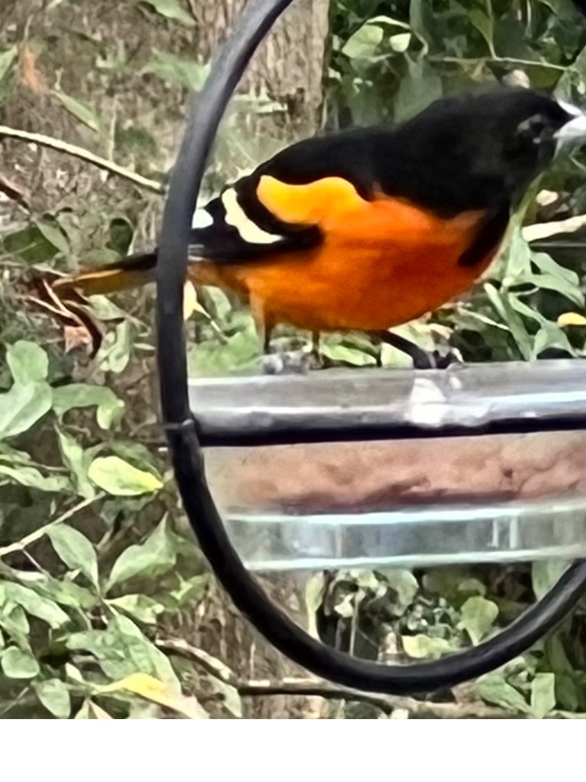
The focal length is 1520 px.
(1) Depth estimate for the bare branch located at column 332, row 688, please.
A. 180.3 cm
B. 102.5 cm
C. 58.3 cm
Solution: C
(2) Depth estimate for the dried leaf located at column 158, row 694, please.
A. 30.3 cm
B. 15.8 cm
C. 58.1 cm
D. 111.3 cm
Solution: C
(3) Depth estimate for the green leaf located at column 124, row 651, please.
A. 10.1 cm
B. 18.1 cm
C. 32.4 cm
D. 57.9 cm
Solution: D
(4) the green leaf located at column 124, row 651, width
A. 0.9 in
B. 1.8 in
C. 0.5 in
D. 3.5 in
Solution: A
